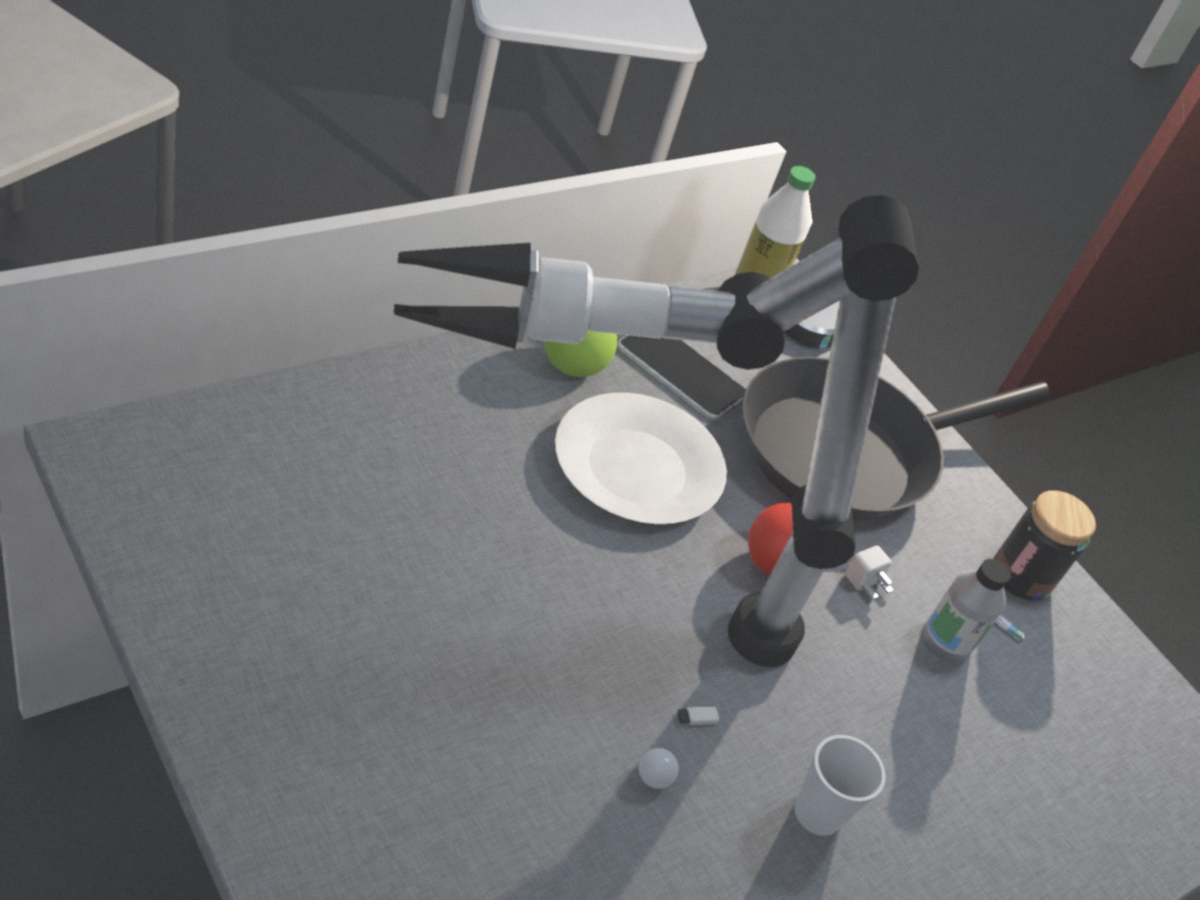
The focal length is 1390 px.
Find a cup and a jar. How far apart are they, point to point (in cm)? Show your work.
Cup: pixel (843, 774), depth ≈ 126.2 cm
Jar: pixel (1045, 544), depth ≈ 145.8 cm
Gap across the image ≈ 31.5 cm
Depth gap = 145.8 − 126.2 = 19.6 cm
Straight-line distance = √(gap across the image² + depth gap²) = √(31.5² + 19.6²) = 37.1 cm
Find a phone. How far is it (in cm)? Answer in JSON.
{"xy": [685, 373], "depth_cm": 163.4}
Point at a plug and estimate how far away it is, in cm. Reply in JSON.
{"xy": [698, 715], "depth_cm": 130.3}
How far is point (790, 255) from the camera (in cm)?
168.7
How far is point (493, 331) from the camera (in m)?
1.122
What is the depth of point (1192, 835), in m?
1.355
